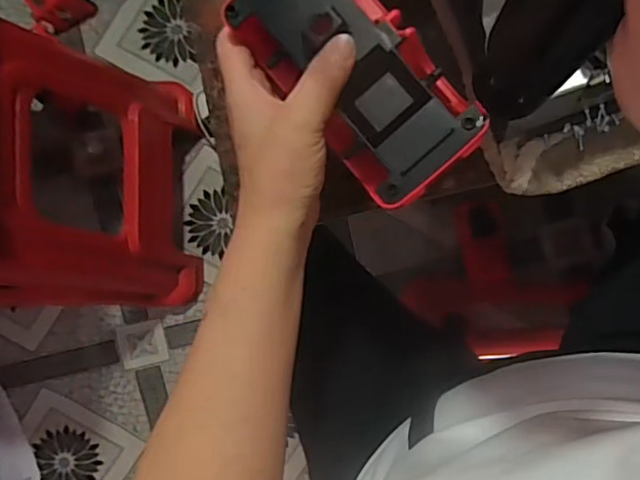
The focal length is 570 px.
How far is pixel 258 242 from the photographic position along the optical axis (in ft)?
1.069

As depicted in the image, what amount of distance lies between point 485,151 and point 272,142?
15.5 cm

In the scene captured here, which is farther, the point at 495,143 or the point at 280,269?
the point at 495,143

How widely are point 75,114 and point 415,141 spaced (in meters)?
1.015

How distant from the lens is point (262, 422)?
331 mm

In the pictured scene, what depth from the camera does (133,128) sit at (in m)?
0.961

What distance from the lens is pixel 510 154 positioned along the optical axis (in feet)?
1.213

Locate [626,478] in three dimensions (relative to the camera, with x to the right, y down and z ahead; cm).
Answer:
(10.5, 8.2, 17.3)

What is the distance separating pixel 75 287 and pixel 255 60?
682 millimetres

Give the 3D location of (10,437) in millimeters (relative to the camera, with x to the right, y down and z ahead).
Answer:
(-587, 392, 1218)

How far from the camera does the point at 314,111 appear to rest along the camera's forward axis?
31.9 cm

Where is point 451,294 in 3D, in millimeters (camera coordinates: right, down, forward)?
(217, 89, 898)

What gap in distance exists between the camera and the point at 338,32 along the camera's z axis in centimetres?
31.7

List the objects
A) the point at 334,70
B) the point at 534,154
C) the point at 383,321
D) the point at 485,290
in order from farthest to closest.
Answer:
1. the point at 485,290
2. the point at 383,321
3. the point at 534,154
4. the point at 334,70

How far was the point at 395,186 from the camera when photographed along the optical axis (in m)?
0.319

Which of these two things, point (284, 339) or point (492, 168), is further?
point (492, 168)

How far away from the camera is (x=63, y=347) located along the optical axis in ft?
4.004

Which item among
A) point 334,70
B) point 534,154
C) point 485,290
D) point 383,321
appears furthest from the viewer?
point 485,290

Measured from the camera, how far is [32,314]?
4.059 feet

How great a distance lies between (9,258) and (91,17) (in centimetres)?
62.5

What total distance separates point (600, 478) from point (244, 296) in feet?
0.683
